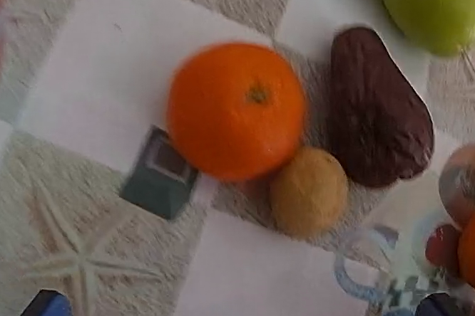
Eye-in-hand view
> Can you estimate how far the small tan fruit at (310, 189) is from the wrinkled dark fruit at (381, 134) in inches?
1.1
> What width must the gripper clear to close on the small tan fruit at (310, 189) in inches?
1.0
> So how far away from us is the small tan fruit at (310, 189) in this picture in inches?
4.9
> What's the camera's distance to the wrinkled dark fruit at (381, 134) in inches?
5.0
